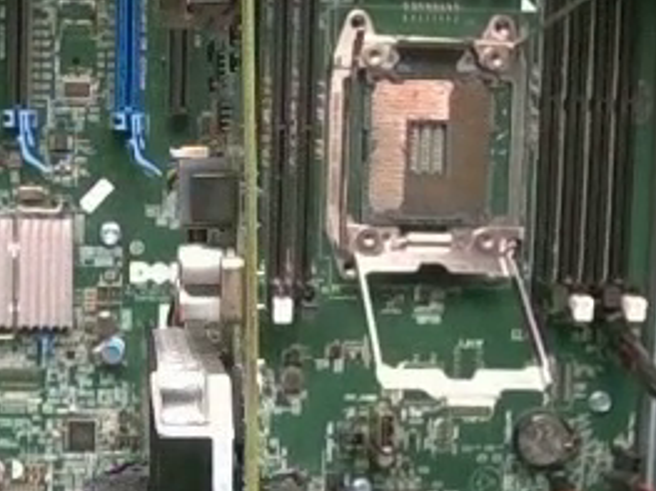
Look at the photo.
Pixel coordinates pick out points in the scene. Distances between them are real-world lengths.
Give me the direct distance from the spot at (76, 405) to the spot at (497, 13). roughly 22.2 cm
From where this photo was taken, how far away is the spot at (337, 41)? roughly 38.0 cm
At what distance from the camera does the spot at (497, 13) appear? roughly 39.3 cm
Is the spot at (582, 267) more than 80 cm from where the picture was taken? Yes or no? no
